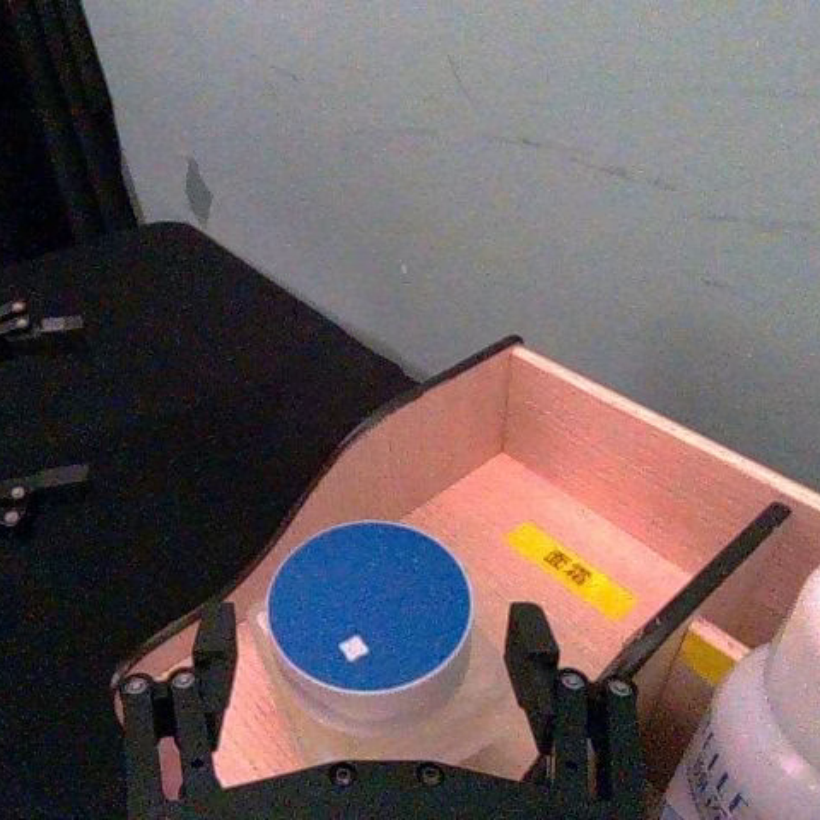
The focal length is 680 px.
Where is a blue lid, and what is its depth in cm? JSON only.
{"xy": [369, 602], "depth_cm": 15.4}
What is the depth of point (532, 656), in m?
0.144
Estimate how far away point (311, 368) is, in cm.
50.6
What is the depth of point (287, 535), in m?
0.231
